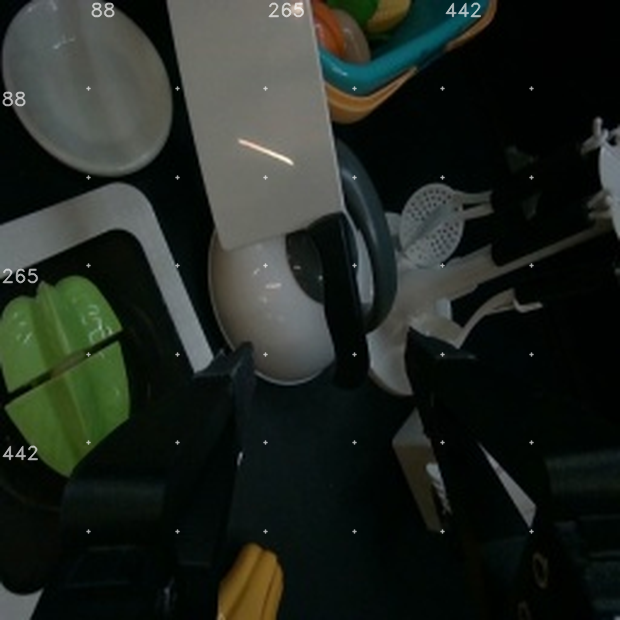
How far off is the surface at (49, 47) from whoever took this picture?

about 26.6 centimeters

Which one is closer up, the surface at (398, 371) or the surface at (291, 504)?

the surface at (291, 504)

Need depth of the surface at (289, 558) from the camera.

about 29.7 centimeters

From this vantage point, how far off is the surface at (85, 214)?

about 24.3 centimeters

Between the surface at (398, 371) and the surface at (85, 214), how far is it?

about 28.7 centimeters

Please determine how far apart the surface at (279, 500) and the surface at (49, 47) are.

about 30.1 centimeters

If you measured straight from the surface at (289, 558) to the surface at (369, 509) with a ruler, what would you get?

about 8.5 centimeters

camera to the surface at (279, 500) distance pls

about 30.2 centimeters

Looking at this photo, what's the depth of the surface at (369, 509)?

about 34.4 centimeters

